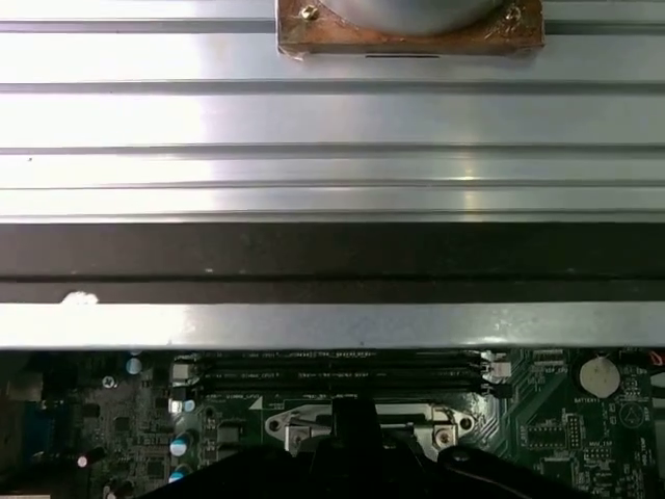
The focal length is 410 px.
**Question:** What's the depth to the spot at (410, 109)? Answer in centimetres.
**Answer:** 24.4 cm.

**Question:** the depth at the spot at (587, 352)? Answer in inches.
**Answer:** 8.1 in.

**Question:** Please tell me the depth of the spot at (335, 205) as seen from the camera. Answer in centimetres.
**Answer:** 24.4 cm.

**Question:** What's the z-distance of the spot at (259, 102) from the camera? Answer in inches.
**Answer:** 9.6 in.

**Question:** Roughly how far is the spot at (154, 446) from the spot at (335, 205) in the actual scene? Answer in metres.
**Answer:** 0.158 m.

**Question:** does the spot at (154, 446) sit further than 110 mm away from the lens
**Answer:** Yes.

